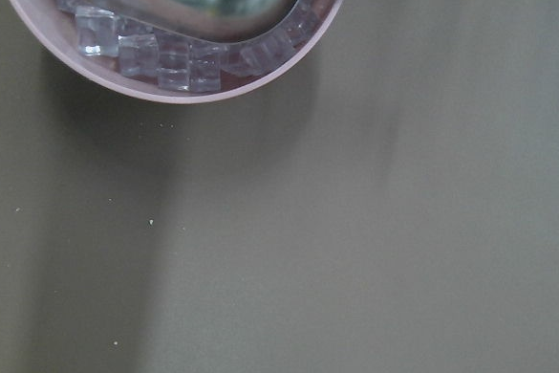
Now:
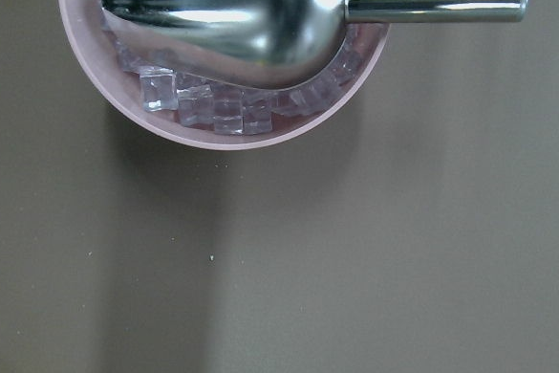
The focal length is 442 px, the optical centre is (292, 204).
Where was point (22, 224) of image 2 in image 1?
out of view
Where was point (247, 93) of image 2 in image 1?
[194, 46]
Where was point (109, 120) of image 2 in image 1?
[46, 66]
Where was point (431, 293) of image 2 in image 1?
[375, 268]
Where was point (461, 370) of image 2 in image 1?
[398, 346]
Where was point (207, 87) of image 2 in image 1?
[153, 36]
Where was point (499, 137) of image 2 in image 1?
[451, 117]
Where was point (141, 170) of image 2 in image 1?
[79, 124]
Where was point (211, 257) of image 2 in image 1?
[151, 221]
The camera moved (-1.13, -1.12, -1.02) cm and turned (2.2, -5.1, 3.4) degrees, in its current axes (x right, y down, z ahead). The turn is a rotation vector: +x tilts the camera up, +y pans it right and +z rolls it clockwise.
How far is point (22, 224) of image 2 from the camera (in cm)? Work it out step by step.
In image 1: out of view, so can't triangulate
Depth ≈ 35.6 cm
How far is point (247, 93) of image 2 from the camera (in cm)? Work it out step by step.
In image 1: (194, 46)
Lens distortion: small
With the camera's turn undone = (194, 46) rotated by (-2.2, 5.1, -3.4) degrees = (227, 72)
Disparity in y = 72 − 93 = -21 px
Pixels from centre = 72 − 204 = -132 px
Depth = (focal length × move down − pixels from centre × move ahead) ÷ disparity = (442 × (-1.12) − (-132) × (-1.02)) ÷ (-21) = (-495.04 − 134.64) ÷ (-21) = -629.68 ÷ (-21) = 30.0 cm
